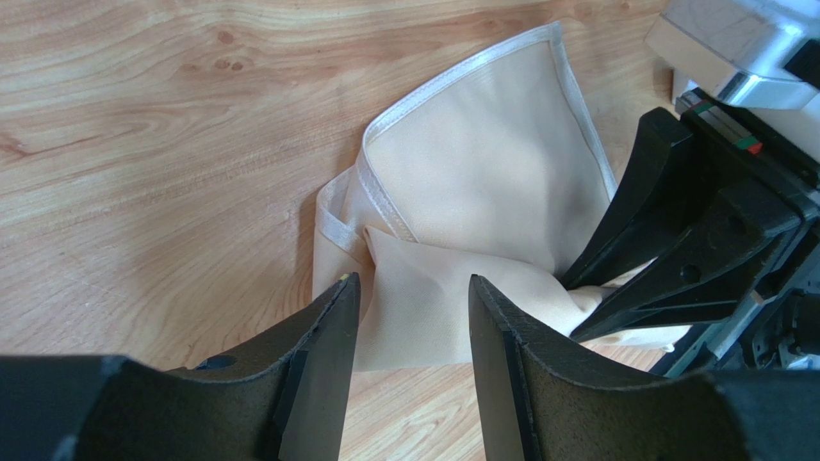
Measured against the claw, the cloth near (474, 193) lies right.
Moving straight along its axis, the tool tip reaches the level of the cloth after 8.0 centimetres.
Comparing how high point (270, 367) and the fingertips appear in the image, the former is lower.
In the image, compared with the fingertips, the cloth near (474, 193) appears higher.
